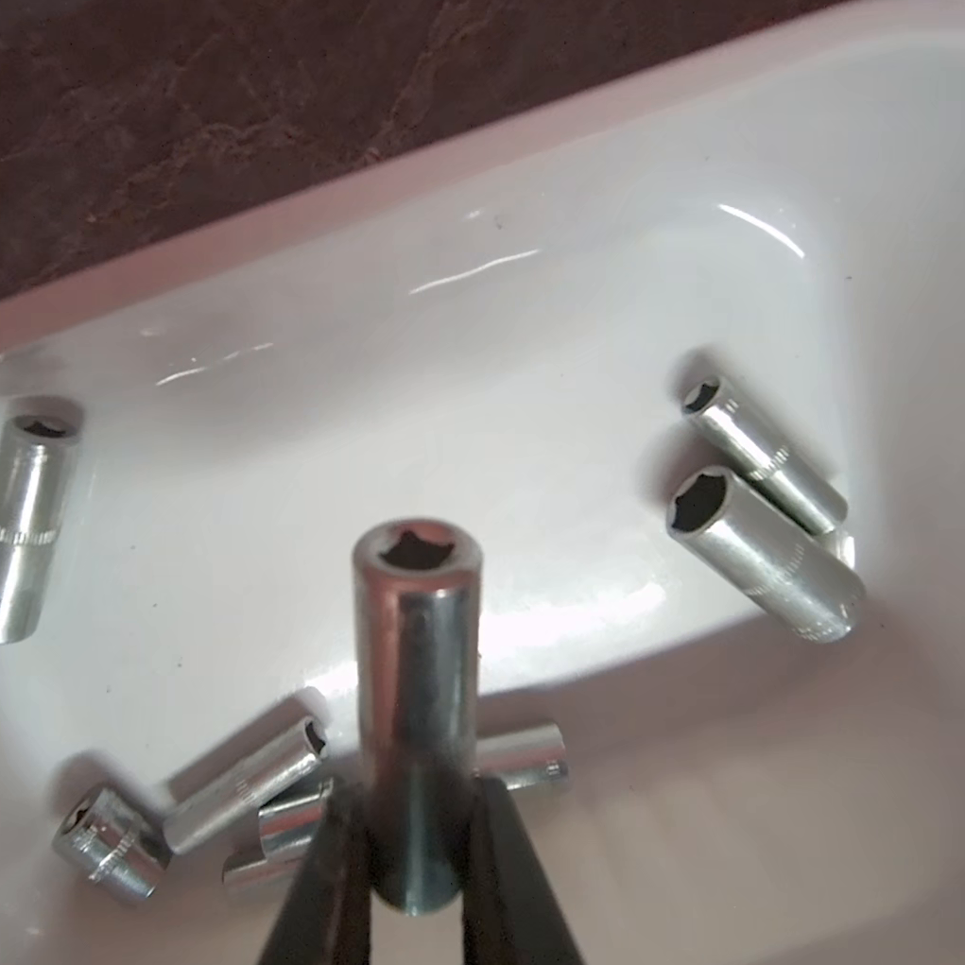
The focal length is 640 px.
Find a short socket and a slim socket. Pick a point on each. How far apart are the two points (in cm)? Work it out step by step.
Short socket: at (106, 840), depth ≈ 16.5 cm
Slim socket: at (730, 525), depth ≈ 14.2 cm
Gap across the image ≈ 17.0 cm
Depth gap = 16.5 − 14.2 = 2.3 cm
Total distance = √(gap across the image² + depth gap²) = √(17.0² + 2.3²) = 17.2 cm
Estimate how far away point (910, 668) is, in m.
0.155
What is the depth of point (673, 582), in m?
0.164
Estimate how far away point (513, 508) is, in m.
0.157
